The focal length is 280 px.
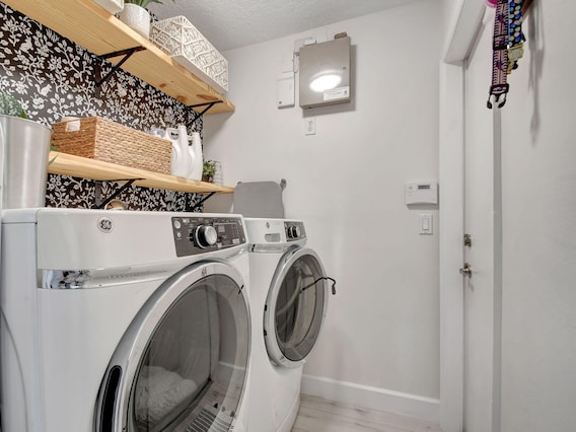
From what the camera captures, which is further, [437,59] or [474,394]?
[437,59]

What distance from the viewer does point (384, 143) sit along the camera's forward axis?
176cm

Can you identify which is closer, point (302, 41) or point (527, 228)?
point (527, 228)

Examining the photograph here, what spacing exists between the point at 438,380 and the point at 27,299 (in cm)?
190

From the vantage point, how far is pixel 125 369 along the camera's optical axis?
0.49 meters

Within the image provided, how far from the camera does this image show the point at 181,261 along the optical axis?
2.12 feet

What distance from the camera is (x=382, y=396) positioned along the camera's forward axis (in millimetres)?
1692

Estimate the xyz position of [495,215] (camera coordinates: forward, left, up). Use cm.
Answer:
(98, -72, 0)

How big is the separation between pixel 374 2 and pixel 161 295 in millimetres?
2009

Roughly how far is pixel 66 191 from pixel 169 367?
1.07 meters

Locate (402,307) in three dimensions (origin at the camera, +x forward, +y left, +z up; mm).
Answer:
(1693, -689, -555)

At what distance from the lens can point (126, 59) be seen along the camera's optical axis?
1427 millimetres

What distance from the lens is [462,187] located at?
4.90 ft

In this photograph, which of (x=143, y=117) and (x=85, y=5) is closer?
(x=85, y=5)

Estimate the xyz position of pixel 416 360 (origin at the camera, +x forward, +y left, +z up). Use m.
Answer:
(1.65, -0.76, -0.85)

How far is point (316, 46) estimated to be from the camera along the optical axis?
72.9 inches

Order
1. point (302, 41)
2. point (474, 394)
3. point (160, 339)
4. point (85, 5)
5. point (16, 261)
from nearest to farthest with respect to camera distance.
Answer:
1. point (16, 261)
2. point (160, 339)
3. point (85, 5)
4. point (474, 394)
5. point (302, 41)

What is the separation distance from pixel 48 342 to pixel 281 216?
1.52m

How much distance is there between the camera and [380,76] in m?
1.77

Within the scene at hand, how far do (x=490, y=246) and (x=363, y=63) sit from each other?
137cm

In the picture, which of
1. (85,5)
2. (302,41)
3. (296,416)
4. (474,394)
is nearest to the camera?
(85,5)

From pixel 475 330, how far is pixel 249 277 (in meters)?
1.06

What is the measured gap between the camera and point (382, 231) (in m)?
1.75
